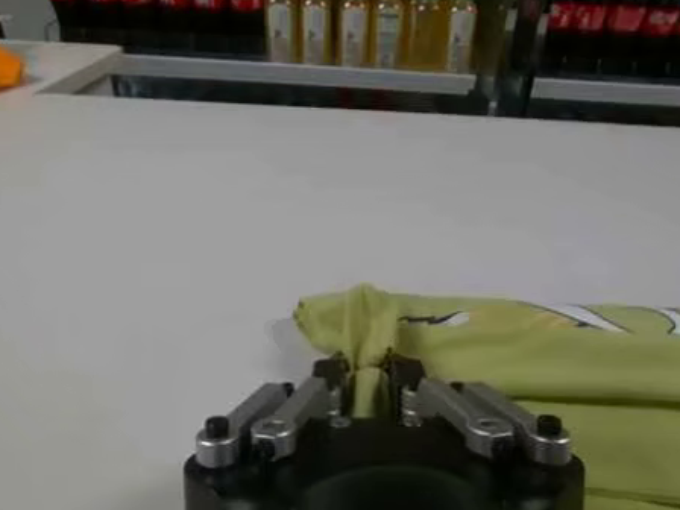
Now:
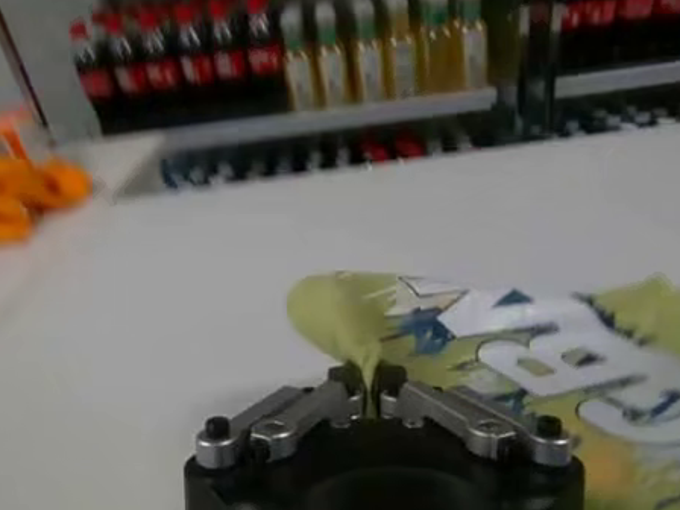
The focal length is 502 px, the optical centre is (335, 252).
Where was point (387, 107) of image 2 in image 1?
[365, 72]
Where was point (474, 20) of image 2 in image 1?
[465, 0]
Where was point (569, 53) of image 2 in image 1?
[552, 56]
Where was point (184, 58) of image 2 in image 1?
out of view
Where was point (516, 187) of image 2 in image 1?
[465, 150]
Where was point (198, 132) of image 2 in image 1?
[163, 59]
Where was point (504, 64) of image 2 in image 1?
[486, 54]
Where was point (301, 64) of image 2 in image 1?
[283, 9]
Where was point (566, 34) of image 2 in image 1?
[553, 34]
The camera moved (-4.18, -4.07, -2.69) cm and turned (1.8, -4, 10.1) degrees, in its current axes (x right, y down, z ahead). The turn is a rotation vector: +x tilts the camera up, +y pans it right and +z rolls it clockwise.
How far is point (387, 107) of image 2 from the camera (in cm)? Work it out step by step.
Match in image 1: (365, 72)
Lens distortion: small
With the camera's turn undone = (365, 72) rotated by (-1.8, 4, -10.1) degrees = (369, 83)
Shift in y = 83 − 107 = -24 px
Pixels from centre = 83 − 252 = -169 px
Depth = (focal length × move down − pixels from centre × move ahead) ÷ shift = (502 × (-4.07) − (-169) × (-2.69)) ÷ (-24) = (-2043.14 − 454.61) ÷ (-24) = -2497.75 ÷ (-24) = 104.1 cm
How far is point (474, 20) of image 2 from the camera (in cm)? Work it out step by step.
Match in image 1: (465, 0)
Lens distortion: small
With the camera's turn undone = (465, 0) rotated by (-1.8, 4, -10.1) degrees = (455, -7)
Shift in y = -7 − 20 = -27 px
Pixels from centre = -7 − 252 = -259 px
Depth = (focal length × move down − pixels from centre × move ahead) ÷ shift = (502 × (-4.07) − (-259) × (-2.69)) ÷ (-27) = (-2043.14 − 696.71) ÷ (-27) = -2739.85 ÷ (-27) = 101.5 cm
